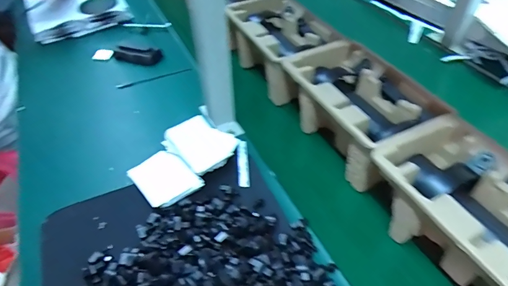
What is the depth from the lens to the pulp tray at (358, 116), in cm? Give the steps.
Edges: (282, 66), (380, 172)
True size across the line of sight ≈ 22.1 cm
Size in pixels = √((380 − 282)² + (172 − 66)²) = 144 px
Focal length ≈ 350 px
Depth = focal length × true size / size in pixels = 350 × 22.1 / 144 = 53.7 cm
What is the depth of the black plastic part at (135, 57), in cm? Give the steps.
Edges: (113, 53), (162, 57)
True size across the line of sight ≈ 10.8 cm
Size in pixels = √((162 − 113)² + (57 − 53)²) = 49 px
Depth = focal length × true size / size in pixels = 350 × 10.8 / 49 = 77.1 cm
